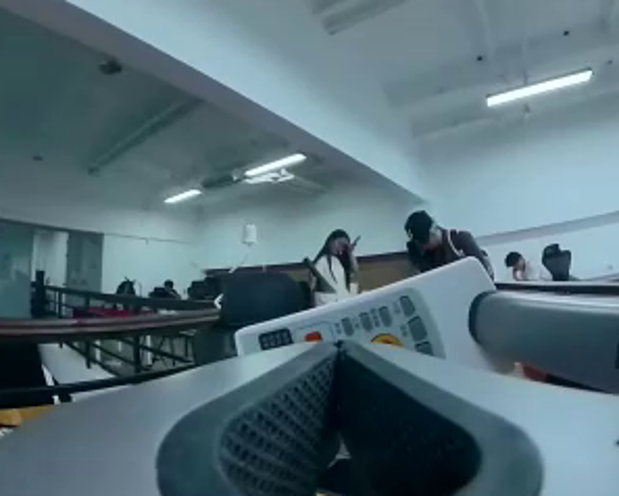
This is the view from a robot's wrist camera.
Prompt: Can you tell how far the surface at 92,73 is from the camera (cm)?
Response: 296.2

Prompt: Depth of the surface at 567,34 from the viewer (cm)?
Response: 247.5

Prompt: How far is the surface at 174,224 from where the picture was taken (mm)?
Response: 6477

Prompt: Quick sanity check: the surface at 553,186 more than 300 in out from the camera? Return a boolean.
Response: False

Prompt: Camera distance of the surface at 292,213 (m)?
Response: 5.892

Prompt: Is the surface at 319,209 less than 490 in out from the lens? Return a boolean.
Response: True

